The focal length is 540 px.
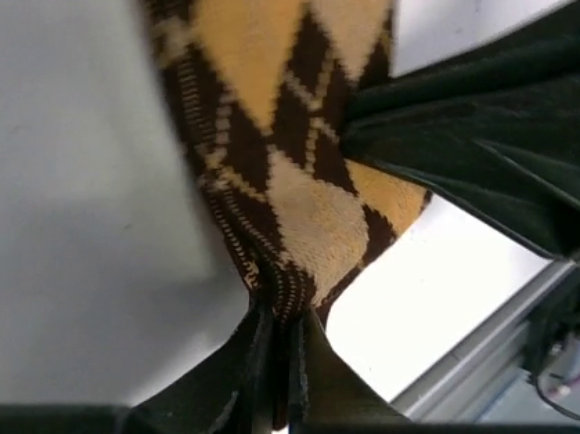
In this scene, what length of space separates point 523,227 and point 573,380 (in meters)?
0.431

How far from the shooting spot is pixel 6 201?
115 mm

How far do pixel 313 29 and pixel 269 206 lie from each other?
47 mm

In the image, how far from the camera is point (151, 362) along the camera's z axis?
0.500 feet

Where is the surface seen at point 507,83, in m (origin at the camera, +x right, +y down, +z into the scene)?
(0.059, -0.036, 0.146)

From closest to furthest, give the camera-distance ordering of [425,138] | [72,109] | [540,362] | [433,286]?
[72,109], [425,138], [433,286], [540,362]

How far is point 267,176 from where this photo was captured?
14.5 cm

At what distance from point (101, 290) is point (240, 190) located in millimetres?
43

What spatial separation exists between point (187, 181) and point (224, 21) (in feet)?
0.137

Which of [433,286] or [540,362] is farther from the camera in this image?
[540,362]

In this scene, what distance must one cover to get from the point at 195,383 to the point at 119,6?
8.3 centimetres

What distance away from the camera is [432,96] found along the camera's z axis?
0.497ft

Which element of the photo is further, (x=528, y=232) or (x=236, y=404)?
(x=528, y=232)

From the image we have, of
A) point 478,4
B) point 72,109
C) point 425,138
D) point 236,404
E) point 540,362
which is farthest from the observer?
point 540,362

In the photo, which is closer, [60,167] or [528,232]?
[60,167]

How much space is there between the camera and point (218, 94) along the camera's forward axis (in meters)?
0.133

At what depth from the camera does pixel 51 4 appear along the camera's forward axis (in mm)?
111

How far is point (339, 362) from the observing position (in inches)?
3.87

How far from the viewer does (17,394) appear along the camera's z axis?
0.416 feet

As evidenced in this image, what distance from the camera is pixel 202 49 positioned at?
12.8 cm

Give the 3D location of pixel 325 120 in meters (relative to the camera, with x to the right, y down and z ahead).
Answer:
(0.010, -0.027, 0.156)

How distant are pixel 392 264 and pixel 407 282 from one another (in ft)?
0.062

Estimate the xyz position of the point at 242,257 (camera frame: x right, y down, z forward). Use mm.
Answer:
(-12, 11, 143)
